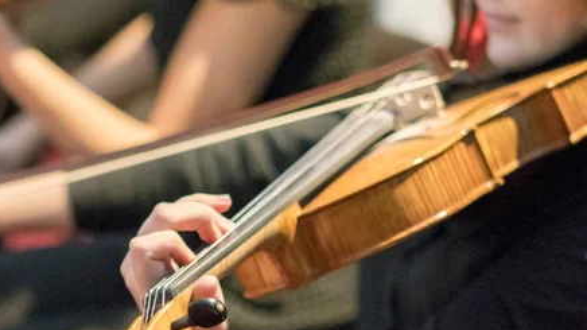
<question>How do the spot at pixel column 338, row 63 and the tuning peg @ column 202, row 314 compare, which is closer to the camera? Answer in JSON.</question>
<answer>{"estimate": "tuning peg @ column 202, row 314"}</answer>
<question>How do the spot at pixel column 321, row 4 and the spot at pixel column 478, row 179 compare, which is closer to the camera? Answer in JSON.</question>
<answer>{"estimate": "spot at pixel column 478, row 179"}</answer>
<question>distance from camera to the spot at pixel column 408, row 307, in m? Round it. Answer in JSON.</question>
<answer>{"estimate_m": 1.5}</answer>
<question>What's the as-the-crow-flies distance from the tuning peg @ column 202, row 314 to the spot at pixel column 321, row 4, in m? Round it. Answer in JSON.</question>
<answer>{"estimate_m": 0.6}</answer>
